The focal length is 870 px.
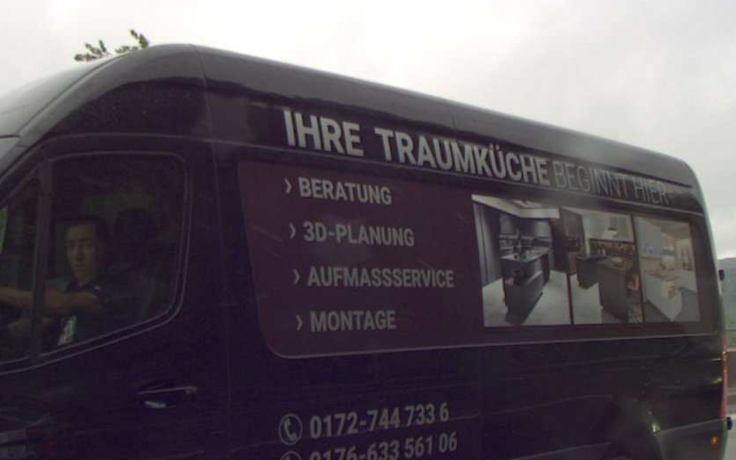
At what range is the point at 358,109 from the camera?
3.91m

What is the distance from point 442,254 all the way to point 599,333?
136 cm

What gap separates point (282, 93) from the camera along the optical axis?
3608 mm

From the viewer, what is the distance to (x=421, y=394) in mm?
3811

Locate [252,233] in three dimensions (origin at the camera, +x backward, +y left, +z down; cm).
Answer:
(-344, 46, 1)

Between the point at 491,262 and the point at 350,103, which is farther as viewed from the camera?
the point at 491,262

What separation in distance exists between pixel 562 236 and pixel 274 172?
6.72ft

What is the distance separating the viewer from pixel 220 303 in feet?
11.3

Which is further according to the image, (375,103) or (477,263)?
(477,263)

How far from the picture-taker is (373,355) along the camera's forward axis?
3746mm

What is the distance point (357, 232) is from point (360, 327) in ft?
1.32

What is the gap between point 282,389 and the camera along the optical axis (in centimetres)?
341

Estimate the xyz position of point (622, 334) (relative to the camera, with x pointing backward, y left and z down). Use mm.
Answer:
(-5154, -1468, 587)

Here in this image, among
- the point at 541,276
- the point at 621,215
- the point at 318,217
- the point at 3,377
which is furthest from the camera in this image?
the point at 621,215

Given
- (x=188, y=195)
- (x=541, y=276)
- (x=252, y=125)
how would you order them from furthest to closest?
1. (x=541, y=276)
2. (x=188, y=195)
3. (x=252, y=125)

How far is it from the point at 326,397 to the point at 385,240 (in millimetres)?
829

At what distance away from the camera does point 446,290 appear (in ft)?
13.9

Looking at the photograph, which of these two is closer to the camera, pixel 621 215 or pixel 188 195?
pixel 188 195

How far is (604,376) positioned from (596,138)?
1317 millimetres

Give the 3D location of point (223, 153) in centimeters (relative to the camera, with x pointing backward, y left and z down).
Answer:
(-342, 57, -29)

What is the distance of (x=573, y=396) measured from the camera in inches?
183

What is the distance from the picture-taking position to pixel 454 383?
4.08 metres

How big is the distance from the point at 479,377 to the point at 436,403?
33 centimetres
